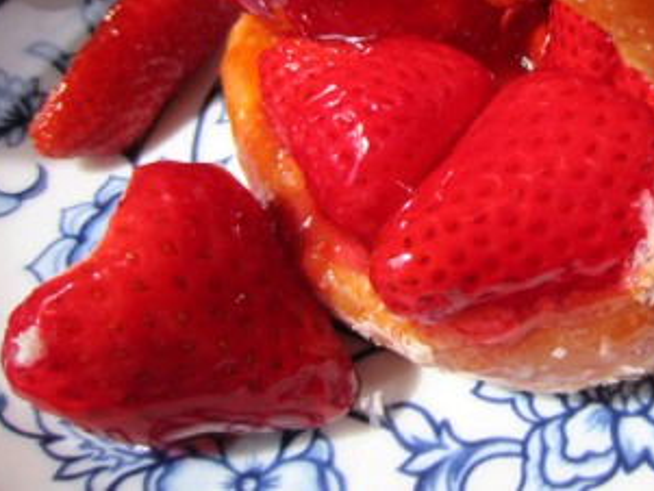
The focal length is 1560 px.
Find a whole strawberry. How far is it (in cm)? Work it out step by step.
Location: (181, 320)
Endpoints: (11, 320), (329, 320)
Size in the image = 329 − 11 = 318 px
True size ≈ 5.0 cm
Distance = focal length × true size / size in the image = 1560 × 5.0 / 318 = 24.5 cm
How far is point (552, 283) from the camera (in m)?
0.240
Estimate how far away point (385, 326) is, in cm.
25.6
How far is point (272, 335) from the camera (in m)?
0.251
